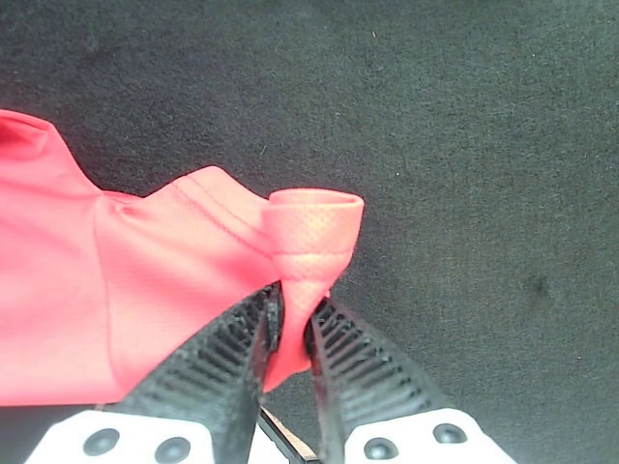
The depth of the surface at column 44, row 52 is 18.2 cm.
The camera is separated from the surface at column 383, row 365 by 9.7 cm.
The surface at column 90, row 308 and the surface at column 44, row 52 are 10.9 cm apart.
As far as I can tell, the surface at column 90, row 308 is 16.8 cm from the camera.
The surface at column 521, row 110 sits 20.5 cm from the camera.
